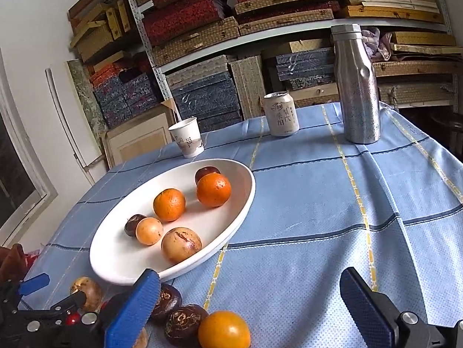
When pixel columns are numbered from the left, which object has the smaller column index, the silver bottle at [353, 69] or the dark purple fruit at [184, 321]?
A) the silver bottle B) the dark purple fruit
B
Is the claim 'the dark purple fruit at [184, 321] is nearer the camera than the big orange at [213, 190]' false?
A) no B) yes
A
In OpenGL-style texture coordinates with v = 0 at the bottom of the image, which has the smaller v, the paper cup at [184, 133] or the big orange at [213, 190]?
A) the paper cup B) the big orange
B
Would rotating the camera to the left push the silver bottle at [353, 69] further from the centre of view?
A) no B) yes
B
If the image is revealed gradually from the bottom up, which of the dark purple fruit at [184, 321] or the big orange at [213, 190] appears last?
A) the dark purple fruit B) the big orange
B
